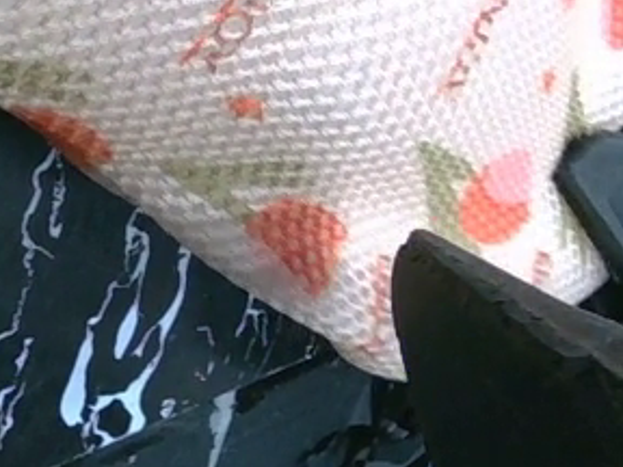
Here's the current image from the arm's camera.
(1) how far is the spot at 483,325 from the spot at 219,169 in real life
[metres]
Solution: 0.049 metres.
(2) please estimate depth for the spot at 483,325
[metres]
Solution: 0.120 metres.
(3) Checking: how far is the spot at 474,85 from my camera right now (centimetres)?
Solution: 16.7 centimetres.
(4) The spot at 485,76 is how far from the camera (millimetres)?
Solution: 168 millimetres.
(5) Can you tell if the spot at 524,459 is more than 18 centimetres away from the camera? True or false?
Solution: False.
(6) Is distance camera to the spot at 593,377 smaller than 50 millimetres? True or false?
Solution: False.
